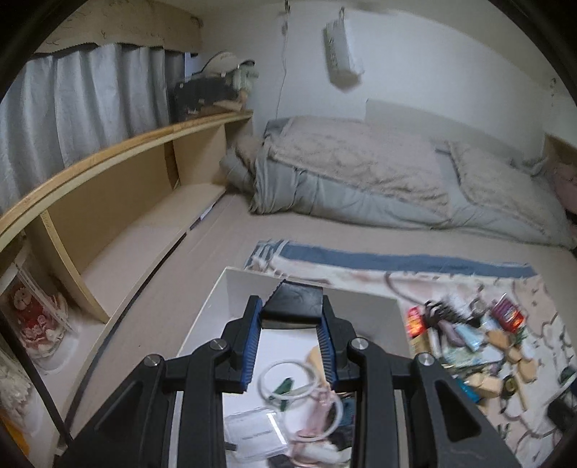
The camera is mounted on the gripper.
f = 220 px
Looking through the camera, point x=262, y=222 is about 673 millimeters away.
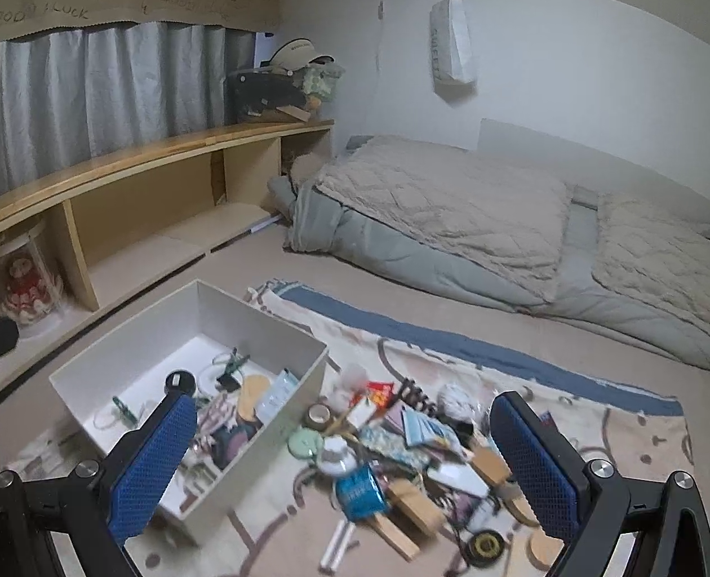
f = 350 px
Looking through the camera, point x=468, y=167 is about 973 millimeters away.
